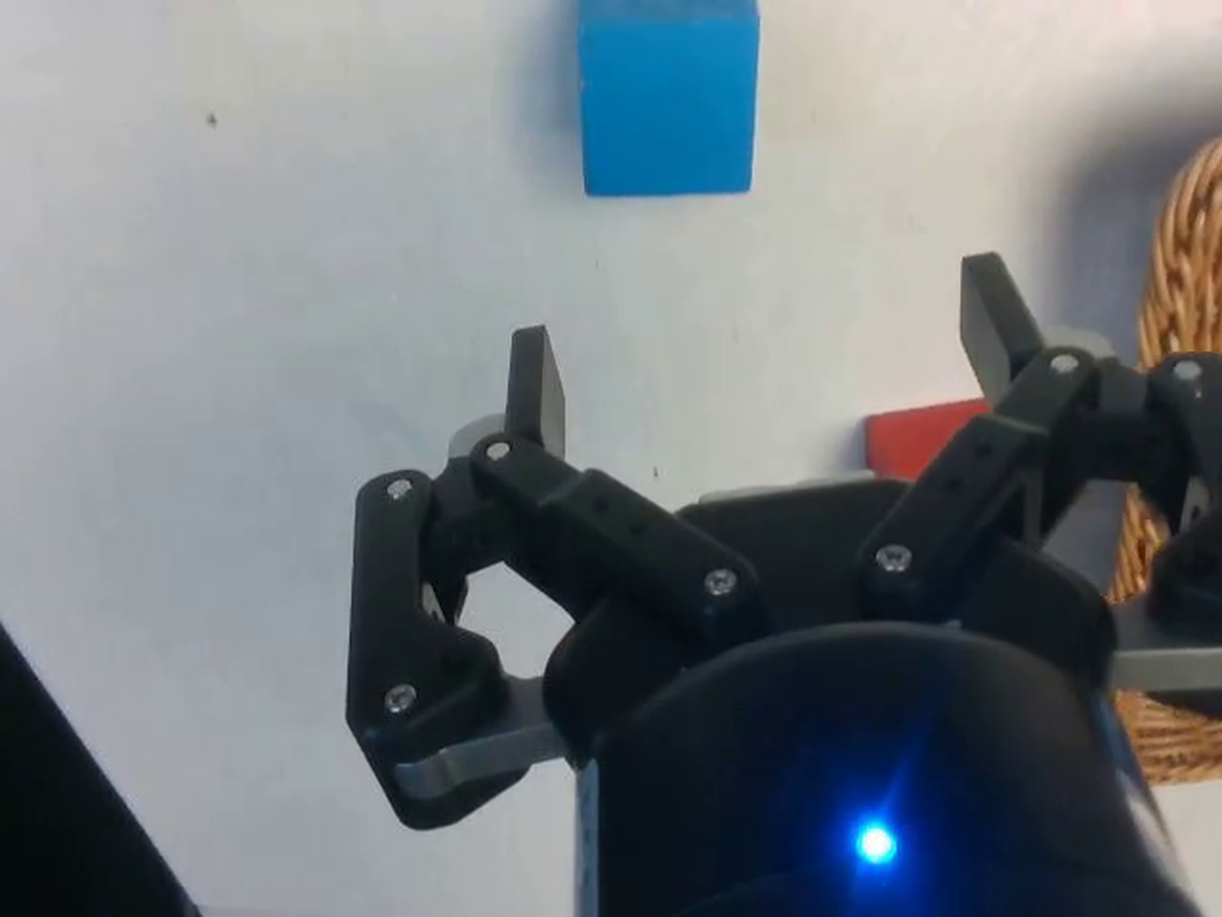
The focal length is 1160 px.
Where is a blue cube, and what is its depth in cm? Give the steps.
Position in the image: (667, 94)
Edge pixels: (581, 98), (755, 98)
Size in the image = 755 - 581 = 174 px
True size: about 4.7 cm
Depth = focal length * true size / size in the image = 1160 * 4.7 / 174 = 31.3 cm
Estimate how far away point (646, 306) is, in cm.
41.6
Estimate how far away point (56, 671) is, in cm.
52.6
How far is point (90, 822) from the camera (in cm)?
59.6
